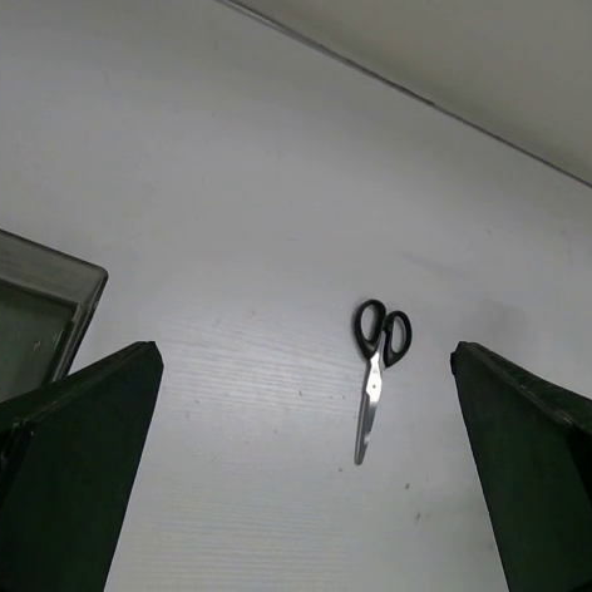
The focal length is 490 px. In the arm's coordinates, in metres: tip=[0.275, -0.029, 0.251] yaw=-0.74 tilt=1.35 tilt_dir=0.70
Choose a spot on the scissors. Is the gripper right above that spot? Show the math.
Scissors: at (374, 341)
Going straight down, the gripper lands at: (153, 448)
Error right in the image ≈ 0.192 m
Error up in the image ≈ 0.109 m
Image right, in the arm's axes = (cos(yaw), sin(yaw)) = (cos(-0.74), sin(-0.74)) = (0.738, -0.674)
Image up, in the arm's axes = (-sin(yaw), cos(yaw)) = (0.674, 0.738)
Move = error right * image right + error up * image up = 0.192 * (0.738, -0.674) + 0.109 * (0.674, 0.738) = (0.215, -0.049) m
Target = tip + move = (0.275, -0.029) + (0.215, -0.049) = (0.490, -0.078) m
Length of the move = sqrt(0.215^2 + (-0.049)^2) = 0.221 m
Lined up (within 0.02 m)? 0.221 >= 0.02, so no
